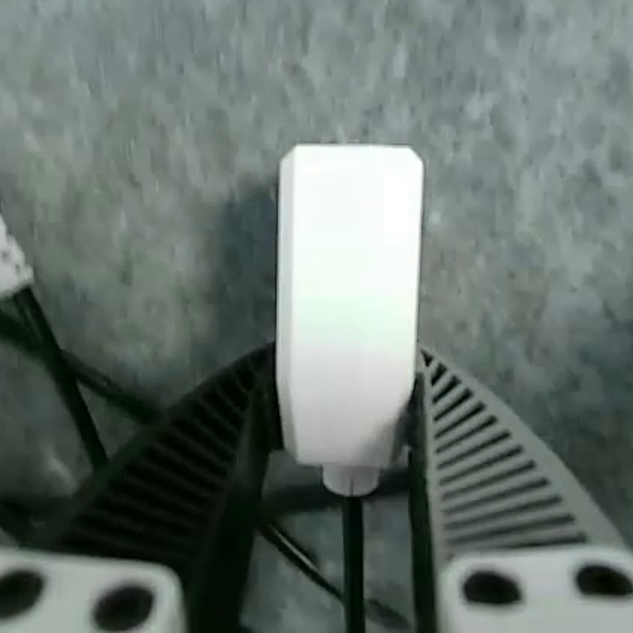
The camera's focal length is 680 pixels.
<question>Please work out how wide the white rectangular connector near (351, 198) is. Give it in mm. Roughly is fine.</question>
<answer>The real width of the white rectangular connector near (351, 198) is roughly 22 mm.</answer>
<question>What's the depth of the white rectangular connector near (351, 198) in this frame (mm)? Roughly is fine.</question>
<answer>The white rectangular connector near (351, 198) has a depth from the camera of 101 mm.</answer>
